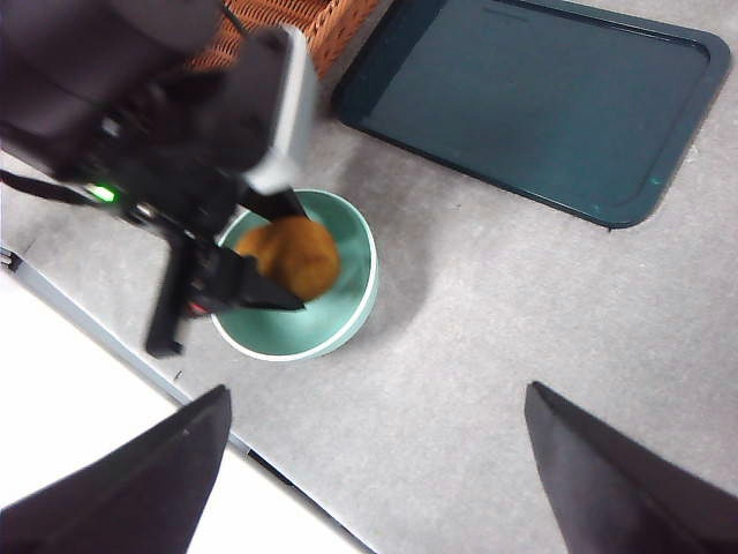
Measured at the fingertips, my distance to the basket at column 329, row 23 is 13.9 in.
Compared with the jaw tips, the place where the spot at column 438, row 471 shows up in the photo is lower.
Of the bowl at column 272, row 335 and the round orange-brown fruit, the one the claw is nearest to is the round orange-brown fruit.
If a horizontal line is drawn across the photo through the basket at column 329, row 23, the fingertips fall below it.
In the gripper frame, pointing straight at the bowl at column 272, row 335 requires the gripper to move down.
